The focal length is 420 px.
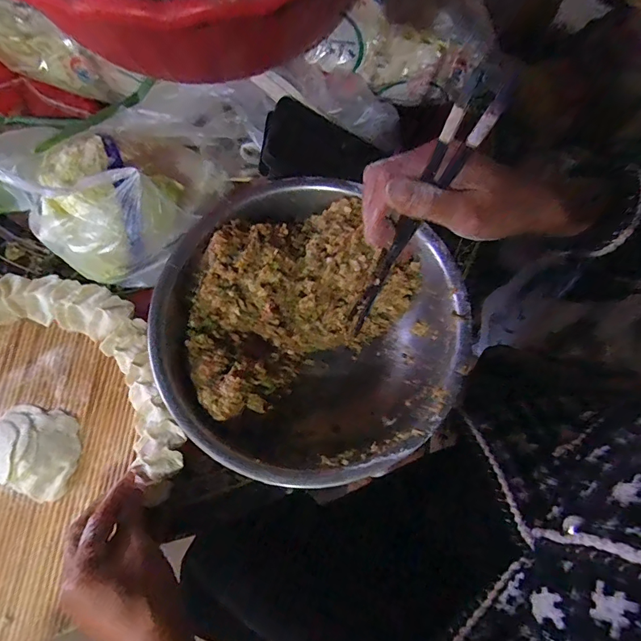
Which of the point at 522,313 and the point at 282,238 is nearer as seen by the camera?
the point at 282,238

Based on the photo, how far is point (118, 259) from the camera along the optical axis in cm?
40.4

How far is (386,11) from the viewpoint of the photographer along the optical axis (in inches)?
16.76

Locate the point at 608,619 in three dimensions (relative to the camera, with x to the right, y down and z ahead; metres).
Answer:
(0.150, 0.155, 0.218)

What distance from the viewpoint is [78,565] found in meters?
0.295

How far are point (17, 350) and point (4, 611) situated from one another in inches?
9.28

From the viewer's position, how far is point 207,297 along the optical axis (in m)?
0.381

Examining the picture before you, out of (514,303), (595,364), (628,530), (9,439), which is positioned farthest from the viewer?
(514,303)

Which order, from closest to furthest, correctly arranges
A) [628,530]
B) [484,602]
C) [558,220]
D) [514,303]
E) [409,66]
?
[628,530], [558,220], [484,602], [409,66], [514,303]

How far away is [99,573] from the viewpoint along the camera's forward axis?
29.2 cm

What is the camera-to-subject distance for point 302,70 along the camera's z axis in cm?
42.0

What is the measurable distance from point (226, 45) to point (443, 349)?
0.968ft

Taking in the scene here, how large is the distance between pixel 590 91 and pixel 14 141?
1074 mm

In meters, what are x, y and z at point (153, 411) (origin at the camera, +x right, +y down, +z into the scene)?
(-0.156, 0.085, 0.390)

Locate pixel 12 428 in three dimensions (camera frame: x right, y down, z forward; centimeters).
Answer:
(-29.4, 10.4, 39.5)

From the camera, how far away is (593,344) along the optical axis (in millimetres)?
868

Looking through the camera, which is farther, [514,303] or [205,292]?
[514,303]

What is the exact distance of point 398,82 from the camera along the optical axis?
45.5 cm

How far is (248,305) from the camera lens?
0.392m

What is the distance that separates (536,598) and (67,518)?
1.284 ft

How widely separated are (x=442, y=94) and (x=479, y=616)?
50.9 cm

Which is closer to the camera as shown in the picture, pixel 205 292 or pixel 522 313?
pixel 205 292

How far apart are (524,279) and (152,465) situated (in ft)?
2.445
